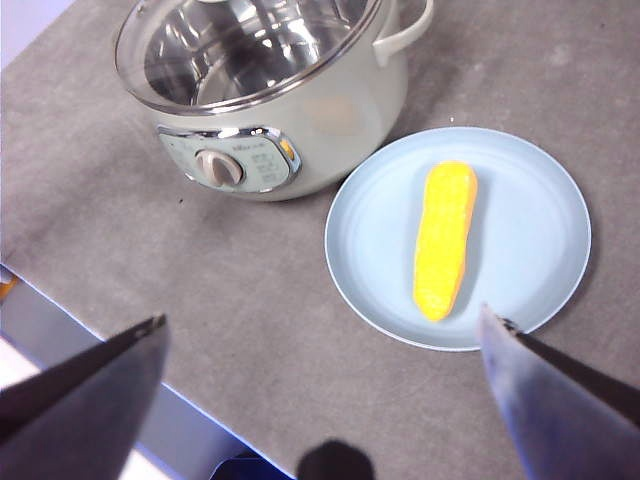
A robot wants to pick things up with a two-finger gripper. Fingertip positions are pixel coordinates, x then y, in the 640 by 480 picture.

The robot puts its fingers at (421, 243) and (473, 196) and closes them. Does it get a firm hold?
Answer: No

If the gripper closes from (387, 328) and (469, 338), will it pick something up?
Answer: No

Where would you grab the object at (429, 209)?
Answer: [[406, 244], [481, 251]]

